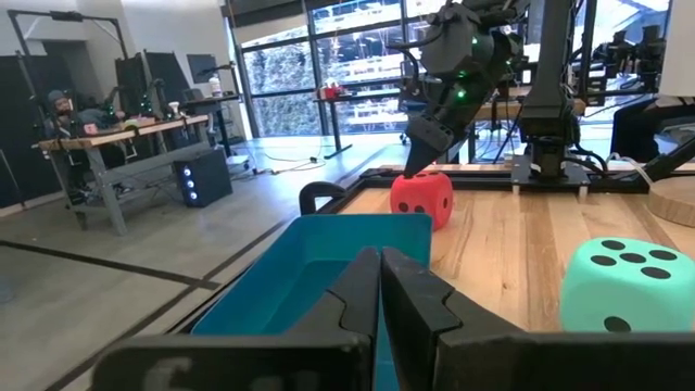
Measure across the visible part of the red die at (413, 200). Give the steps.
Real size ≈ 10.0 cm
Edges: (390, 200), (452, 200)
Apparent size = 452 − 390 = 62 px
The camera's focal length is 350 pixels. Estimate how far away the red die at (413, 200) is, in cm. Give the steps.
Distance from the camera = focal length × real size ÷ apparent size = 350 × 10.0 ÷ 62 = 56.5 cm
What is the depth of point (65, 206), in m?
4.13
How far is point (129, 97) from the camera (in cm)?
343.3
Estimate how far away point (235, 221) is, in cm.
307.2
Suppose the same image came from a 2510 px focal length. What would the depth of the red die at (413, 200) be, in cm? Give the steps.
Distance from the camera = focal length × real size ÷ apparent size = 2510 × 10.0 ÷ 62 = 404.8 cm
